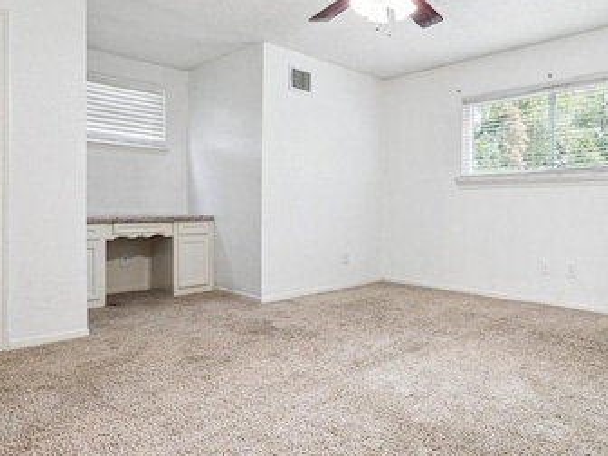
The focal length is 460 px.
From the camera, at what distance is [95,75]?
4.93 metres

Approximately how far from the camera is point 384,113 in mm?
5444

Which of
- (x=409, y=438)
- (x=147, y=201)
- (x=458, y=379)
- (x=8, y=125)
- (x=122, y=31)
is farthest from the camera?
(x=147, y=201)

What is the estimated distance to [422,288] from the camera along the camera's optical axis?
4.94m

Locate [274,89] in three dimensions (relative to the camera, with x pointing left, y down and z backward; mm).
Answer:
(251, -1356, -4487)

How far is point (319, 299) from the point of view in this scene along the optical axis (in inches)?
179

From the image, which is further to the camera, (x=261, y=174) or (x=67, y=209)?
(x=261, y=174)

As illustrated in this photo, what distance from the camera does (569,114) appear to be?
375 cm

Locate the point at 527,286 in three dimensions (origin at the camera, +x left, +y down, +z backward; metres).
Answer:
(-2.15, 0.56, -4.10)

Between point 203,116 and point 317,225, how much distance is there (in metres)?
1.79

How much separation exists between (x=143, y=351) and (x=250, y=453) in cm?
152

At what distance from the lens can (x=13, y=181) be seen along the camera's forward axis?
3.21 metres

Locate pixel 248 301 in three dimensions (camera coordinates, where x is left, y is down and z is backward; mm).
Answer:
(479, 690, -4539)

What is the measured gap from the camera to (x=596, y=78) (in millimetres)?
3501

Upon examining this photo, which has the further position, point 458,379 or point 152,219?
point 152,219

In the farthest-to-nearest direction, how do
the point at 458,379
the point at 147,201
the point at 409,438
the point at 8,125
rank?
the point at 147,201 > the point at 8,125 > the point at 458,379 > the point at 409,438

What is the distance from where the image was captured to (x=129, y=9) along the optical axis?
151 inches

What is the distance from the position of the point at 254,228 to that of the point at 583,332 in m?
3.01

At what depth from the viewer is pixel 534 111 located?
13.2 feet

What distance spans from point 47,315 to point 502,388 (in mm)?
2896

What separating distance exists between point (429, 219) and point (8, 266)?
3.72m

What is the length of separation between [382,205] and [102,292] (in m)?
3.07
